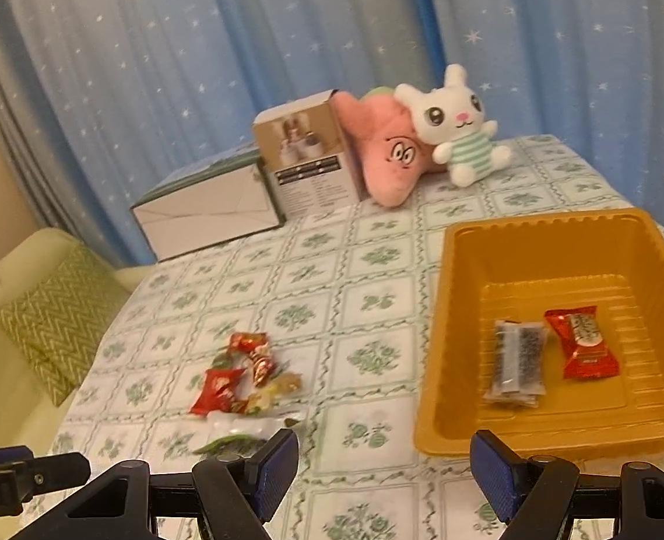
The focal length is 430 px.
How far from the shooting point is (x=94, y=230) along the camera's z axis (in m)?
1.475

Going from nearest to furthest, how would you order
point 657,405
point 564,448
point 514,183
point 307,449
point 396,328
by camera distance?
point 564,448 < point 657,405 < point 307,449 < point 396,328 < point 514,183

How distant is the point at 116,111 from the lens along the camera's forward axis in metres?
1.178

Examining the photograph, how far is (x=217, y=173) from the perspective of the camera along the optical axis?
2.393 ft

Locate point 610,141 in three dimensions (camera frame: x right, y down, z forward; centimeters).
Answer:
(57.8, -29.9, 77.3)

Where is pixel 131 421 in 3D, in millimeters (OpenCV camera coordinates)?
(-243, 169, 458)

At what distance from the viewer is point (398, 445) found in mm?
320

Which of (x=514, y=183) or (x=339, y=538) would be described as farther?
(x=514, y=183)

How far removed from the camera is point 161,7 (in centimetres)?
90.4

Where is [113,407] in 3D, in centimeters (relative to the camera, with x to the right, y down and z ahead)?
(-28.5, 16.4, 49.2)

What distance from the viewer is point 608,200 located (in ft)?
1.637

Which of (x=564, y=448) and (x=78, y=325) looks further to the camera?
(x=78, y=325)

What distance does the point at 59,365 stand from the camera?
3.863 ft

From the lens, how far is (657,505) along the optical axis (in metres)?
0.059

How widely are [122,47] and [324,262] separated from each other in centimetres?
97.2

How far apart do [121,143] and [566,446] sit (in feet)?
4.671

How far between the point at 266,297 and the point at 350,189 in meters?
0.256

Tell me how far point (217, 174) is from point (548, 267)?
543 mm

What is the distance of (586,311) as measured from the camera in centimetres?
33.3

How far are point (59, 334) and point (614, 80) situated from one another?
5.264 feet

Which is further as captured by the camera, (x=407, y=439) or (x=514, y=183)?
(x=514, y=183)

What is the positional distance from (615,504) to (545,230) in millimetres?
386

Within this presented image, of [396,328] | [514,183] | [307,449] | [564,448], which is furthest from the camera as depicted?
[514,183]
